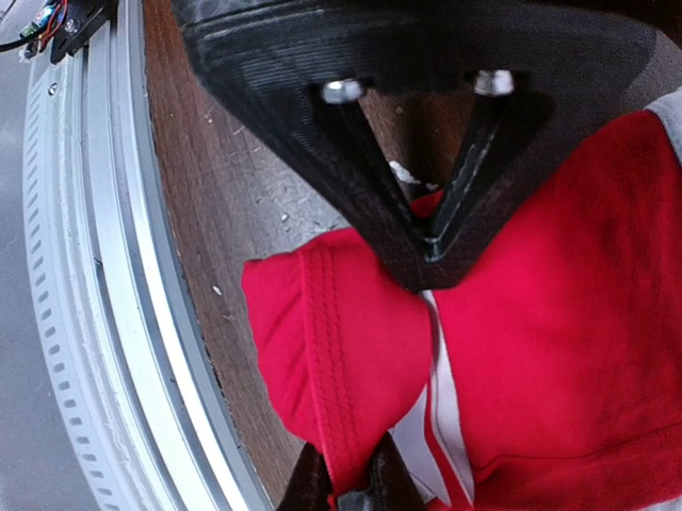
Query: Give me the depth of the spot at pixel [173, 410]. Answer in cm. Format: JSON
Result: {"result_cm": 13.5}
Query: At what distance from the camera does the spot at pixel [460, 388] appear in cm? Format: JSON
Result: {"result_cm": 9.5}
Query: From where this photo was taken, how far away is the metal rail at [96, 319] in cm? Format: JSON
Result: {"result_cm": 15.1}
